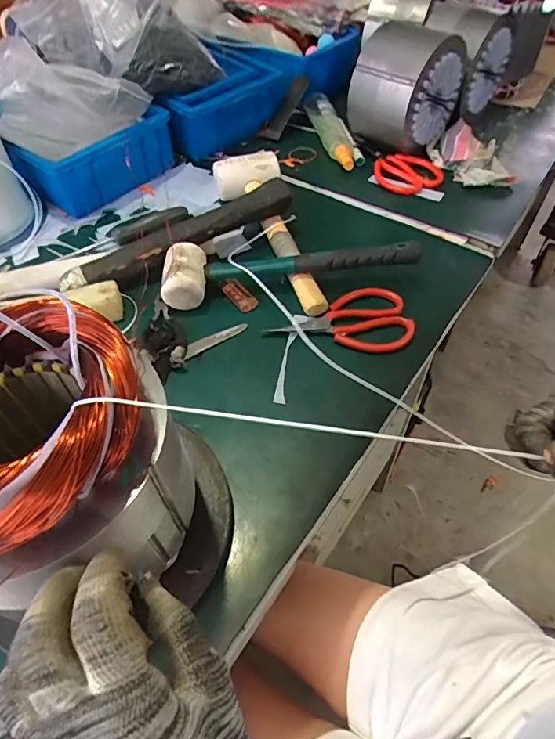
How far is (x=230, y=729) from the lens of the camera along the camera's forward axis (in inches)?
7.57

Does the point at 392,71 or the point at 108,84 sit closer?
the point at 108,84

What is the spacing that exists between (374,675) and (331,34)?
0.96 meters

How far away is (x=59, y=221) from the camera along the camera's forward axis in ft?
2.04

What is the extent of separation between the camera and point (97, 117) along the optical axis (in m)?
0.58

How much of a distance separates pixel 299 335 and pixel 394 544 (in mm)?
745

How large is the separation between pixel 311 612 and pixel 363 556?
0.55 m

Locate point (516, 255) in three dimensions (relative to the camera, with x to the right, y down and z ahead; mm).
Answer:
(840, -402, 1614)

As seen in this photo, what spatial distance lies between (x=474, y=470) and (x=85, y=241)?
1018 millimetres

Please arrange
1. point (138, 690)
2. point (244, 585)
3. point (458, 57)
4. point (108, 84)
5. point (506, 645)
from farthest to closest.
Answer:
point (458, 57)
point (108, 84)
point (506, 645)
point (244, 585)
point (138, 690)

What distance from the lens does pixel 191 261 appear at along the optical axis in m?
0.50

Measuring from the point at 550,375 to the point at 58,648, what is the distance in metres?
1.42

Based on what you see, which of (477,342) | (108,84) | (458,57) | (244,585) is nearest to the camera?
(244,585)

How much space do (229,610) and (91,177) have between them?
54.7cm

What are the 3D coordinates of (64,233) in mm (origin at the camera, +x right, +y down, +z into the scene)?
(-282, -180, 606)

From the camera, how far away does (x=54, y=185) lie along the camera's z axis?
598 millimetres

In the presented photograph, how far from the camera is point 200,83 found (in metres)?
0.67

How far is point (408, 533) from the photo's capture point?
43.02 inches

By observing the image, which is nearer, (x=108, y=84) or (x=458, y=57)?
(x=108, y=84)

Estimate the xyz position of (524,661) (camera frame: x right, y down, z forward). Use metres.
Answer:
(0.224, 0.265, 0.415)

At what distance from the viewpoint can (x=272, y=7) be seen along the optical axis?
0.83 metres

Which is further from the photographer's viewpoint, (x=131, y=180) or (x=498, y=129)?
(x=498, y=129)

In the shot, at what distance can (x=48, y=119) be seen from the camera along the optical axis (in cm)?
57.7
